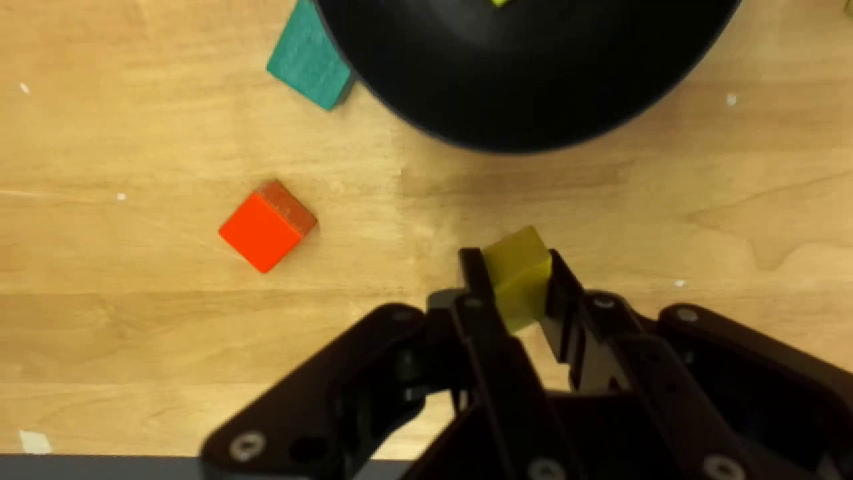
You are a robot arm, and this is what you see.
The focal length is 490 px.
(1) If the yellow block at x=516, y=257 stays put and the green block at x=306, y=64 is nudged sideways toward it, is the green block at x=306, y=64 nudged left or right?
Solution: right
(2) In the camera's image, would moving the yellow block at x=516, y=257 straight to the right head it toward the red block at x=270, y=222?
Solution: no
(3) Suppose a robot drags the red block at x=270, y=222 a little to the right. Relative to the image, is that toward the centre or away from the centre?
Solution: toward the centre
